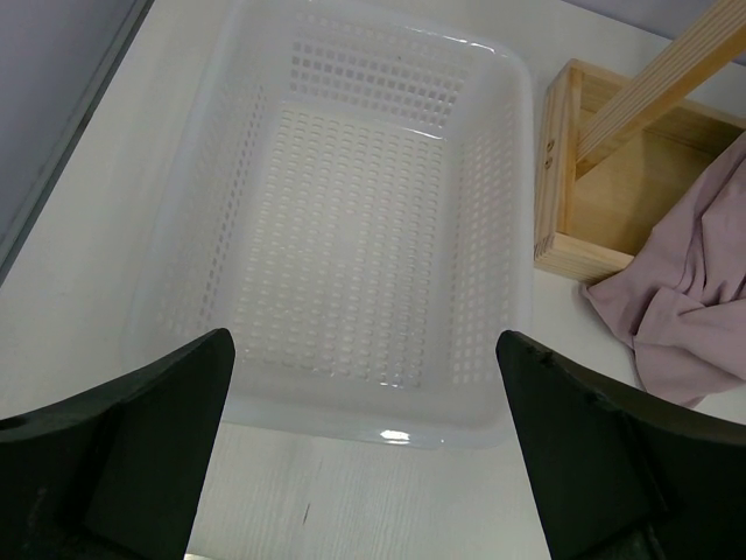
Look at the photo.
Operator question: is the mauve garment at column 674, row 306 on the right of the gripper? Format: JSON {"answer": true}
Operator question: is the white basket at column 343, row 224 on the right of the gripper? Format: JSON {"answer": false}
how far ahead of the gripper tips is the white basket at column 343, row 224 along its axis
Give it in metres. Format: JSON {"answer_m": 0.239}
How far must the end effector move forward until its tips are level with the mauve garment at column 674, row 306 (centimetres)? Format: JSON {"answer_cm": 16.9}
